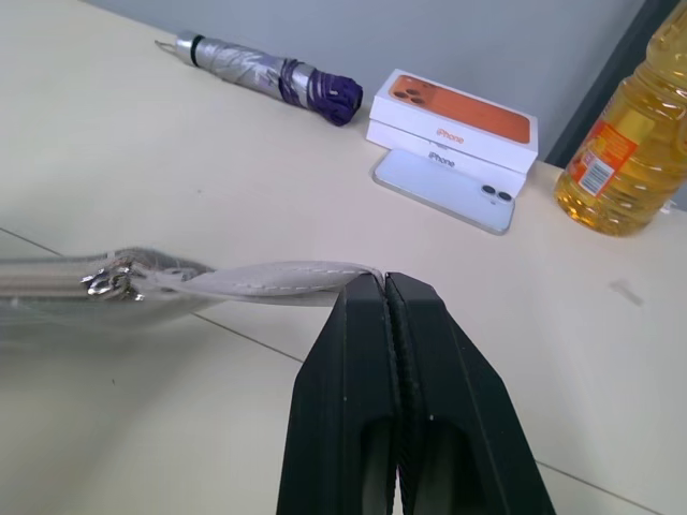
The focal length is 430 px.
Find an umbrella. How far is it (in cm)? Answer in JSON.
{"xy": [258, 67], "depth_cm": 51.6}
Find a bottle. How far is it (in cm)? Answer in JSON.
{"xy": [628, 149], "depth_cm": 40.9}
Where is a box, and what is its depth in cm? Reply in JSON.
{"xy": [457, 117], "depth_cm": 47.2}
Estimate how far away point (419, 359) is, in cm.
6.6
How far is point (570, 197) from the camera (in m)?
0.471
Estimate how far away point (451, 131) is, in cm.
46.5
